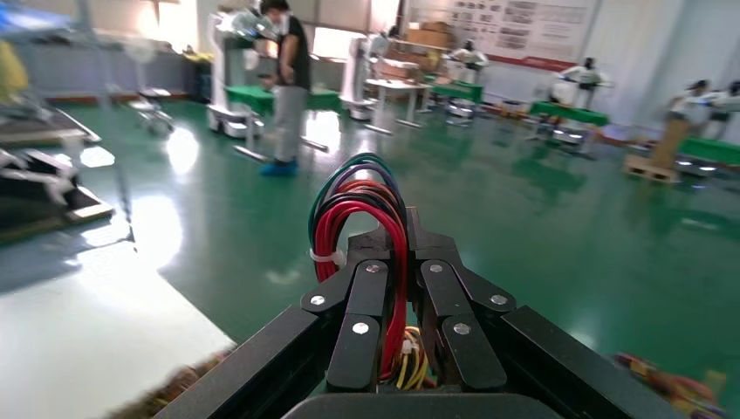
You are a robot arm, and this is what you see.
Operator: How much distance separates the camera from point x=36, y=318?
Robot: 0.822 meters.
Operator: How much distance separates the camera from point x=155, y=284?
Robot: 0.945 meters.
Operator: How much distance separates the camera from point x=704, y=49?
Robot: 3.792 meters.
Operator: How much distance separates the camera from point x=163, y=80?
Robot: 4.045 meters.
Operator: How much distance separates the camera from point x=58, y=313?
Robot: 0.836 meters.
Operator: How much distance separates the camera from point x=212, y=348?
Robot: 0.789 meters.
